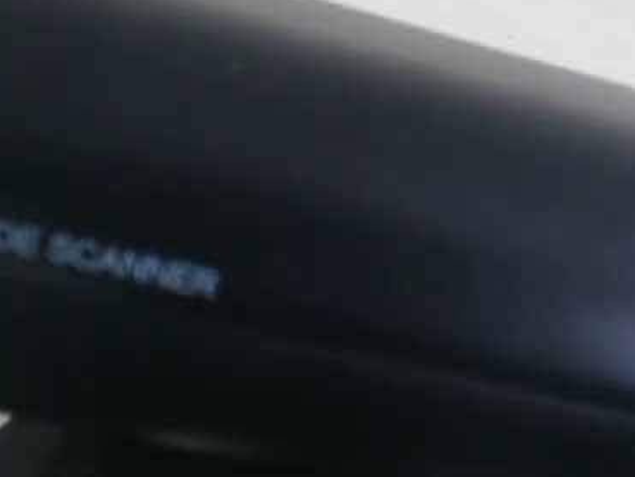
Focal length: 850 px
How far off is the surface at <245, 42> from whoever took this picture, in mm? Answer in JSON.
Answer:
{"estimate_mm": 65}
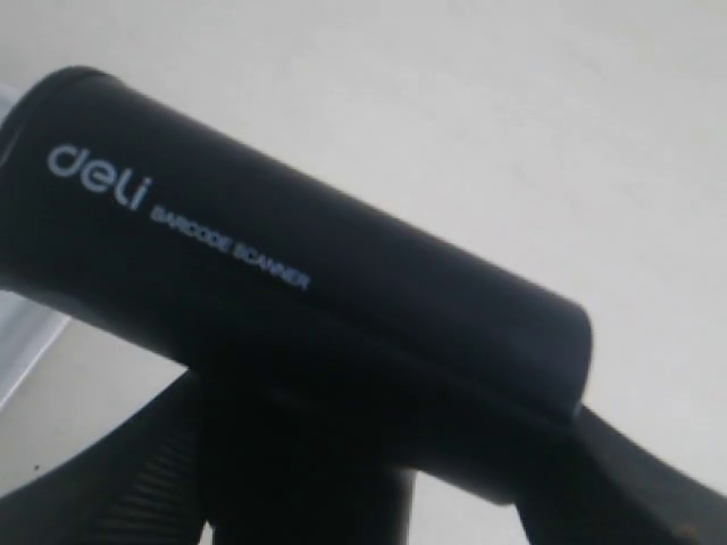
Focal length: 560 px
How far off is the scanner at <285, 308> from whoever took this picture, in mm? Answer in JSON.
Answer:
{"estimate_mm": 79}
